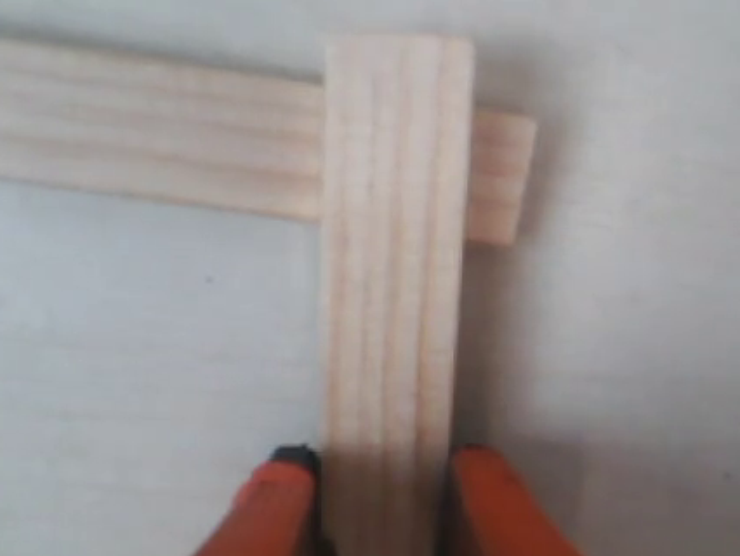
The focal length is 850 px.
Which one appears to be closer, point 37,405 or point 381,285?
point 381,285

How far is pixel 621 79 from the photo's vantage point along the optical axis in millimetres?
114

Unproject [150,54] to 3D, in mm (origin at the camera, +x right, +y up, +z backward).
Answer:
(-29, 30, -116)

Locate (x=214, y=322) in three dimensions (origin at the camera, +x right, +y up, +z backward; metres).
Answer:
(-0.022, -0.006, -0.123)

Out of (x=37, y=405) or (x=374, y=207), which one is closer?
(x=374, y=207)

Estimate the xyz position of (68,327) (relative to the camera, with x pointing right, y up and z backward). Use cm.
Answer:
(-4.3, -0.7, -12.4)

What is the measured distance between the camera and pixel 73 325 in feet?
0.41

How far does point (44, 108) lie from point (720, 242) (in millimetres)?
91

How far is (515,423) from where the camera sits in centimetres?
12.5

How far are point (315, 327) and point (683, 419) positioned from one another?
0.06 m

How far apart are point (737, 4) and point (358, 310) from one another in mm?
64

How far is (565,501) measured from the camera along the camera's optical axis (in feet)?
0.42

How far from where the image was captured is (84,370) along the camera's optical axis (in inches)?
4.91

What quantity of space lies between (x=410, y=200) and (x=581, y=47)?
0.03 metres

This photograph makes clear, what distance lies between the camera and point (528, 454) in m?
0.13

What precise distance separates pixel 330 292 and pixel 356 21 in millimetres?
37

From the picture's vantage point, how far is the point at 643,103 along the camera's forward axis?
115 mm

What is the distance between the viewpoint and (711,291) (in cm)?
12.0

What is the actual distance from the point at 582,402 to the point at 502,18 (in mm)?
55

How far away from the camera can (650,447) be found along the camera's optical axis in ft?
0.41
